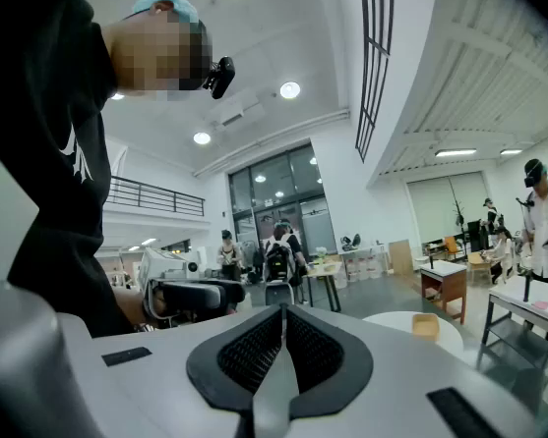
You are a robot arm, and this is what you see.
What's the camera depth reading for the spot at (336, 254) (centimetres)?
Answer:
362 cm.
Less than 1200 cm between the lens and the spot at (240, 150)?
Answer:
Yes.
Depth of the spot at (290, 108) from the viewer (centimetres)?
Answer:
430 cm.
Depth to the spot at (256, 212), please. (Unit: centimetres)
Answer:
551 cm.
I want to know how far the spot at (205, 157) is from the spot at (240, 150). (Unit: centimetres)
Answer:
162 cm.
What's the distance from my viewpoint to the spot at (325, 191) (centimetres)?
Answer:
432 cm.
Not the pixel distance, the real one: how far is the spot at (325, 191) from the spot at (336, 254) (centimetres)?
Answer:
189 cm.
